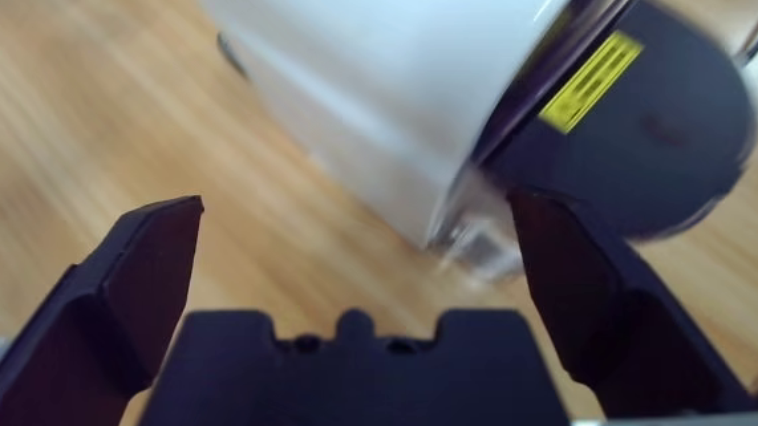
What's the camera's distance to the yellow label near <594, 80>? A rough figure will do. Answer: 15 cm
